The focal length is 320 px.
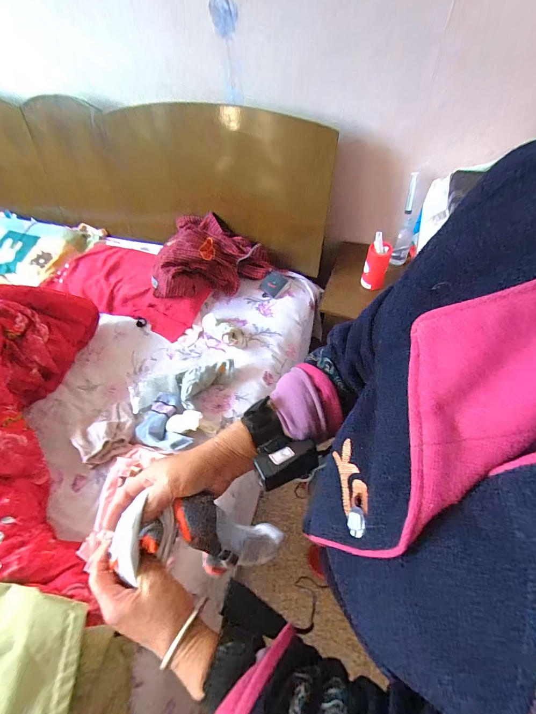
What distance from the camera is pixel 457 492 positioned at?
160 millimetres

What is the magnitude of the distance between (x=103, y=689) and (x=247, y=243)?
108.6 centimetres

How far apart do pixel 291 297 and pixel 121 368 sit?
22.66 inches

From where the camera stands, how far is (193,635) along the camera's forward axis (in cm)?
28.2

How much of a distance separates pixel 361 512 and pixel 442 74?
116.3cm

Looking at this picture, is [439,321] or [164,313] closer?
[439,321]

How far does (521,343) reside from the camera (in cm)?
14.9

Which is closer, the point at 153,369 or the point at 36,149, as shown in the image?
the point at 153,369

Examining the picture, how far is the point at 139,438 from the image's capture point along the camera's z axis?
0.790 m

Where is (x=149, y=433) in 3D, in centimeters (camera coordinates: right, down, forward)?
(-29.3, 18.9, 78.8)

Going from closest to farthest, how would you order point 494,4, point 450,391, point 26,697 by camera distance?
point 450,391 → point 26,697 → point 494,4

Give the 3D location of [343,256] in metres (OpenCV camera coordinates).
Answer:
(0.259, -0.341, 1.083)

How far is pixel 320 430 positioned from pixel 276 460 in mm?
60

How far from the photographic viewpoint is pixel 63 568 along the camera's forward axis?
61.8cm

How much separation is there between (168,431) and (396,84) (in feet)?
3.572

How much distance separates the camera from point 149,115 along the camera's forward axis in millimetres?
1019

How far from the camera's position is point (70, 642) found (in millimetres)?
518

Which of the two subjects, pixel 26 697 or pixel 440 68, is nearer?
pixel 26 697

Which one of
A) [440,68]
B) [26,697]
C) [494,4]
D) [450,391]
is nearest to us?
[450,391]

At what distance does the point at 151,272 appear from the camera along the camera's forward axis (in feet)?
3.345

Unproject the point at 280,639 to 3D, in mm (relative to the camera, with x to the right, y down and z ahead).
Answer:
(11, 249, 281)

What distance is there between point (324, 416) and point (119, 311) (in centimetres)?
90.9

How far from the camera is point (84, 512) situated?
2.460 feet
